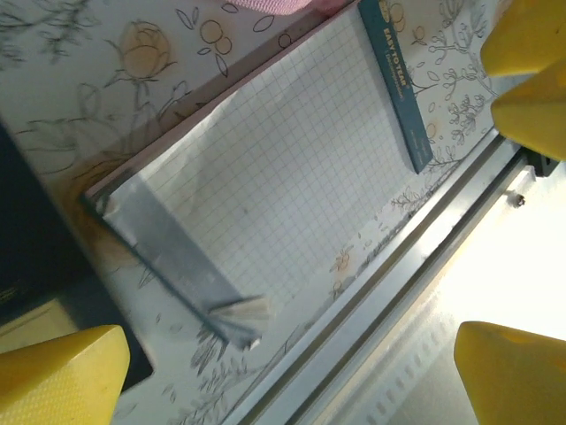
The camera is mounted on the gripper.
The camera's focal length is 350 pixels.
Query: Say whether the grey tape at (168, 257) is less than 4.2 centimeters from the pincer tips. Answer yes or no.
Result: no
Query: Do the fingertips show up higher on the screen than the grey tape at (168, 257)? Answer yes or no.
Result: no
